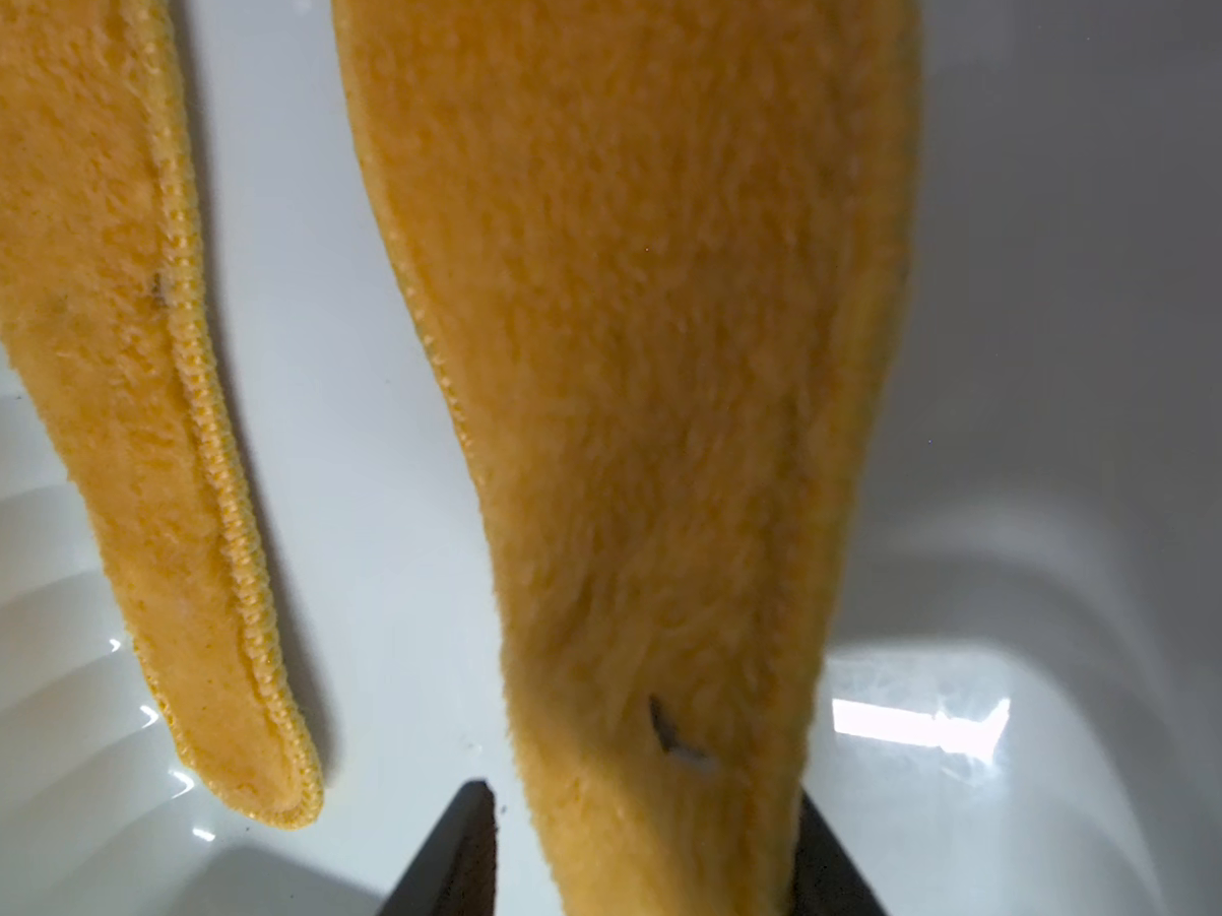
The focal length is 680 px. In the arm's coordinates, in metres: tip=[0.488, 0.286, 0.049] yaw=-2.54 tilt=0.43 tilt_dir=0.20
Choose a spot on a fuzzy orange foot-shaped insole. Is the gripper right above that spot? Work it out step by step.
Fuzzy orange foot-shaped insole: pixel (628, 14)
Where the gripper would land: (678, 709)
Offset right in the picture ≈ -0.003 m
Offset up in the picture ≈ 0.096 m
Picture right, in the arm's axes = (cos(yaw), sin(yaw)) = (cos(-2.54), sin(-2.54)) = (-0.824, -0.566)
Picture up, in the arm's axes = (-sin(yaw), cos(yaw)) = (0.566, -0.824)
Move = offset right × picture right + offset up × picture up = -0.003 × (-0.824, -0.566) + 0.096 × (0.566, -0.824) = (0.057, -0.077) m
New position = tip + move = (0.488, 0.286) + (0.057, -0.077) = (0.545, 0.209) m
Distance to move = √(0.057² + (-0.077)²) = 0.096 m
Lined up (within 0.02 m)? 0.096 ≥ 0.02, so no
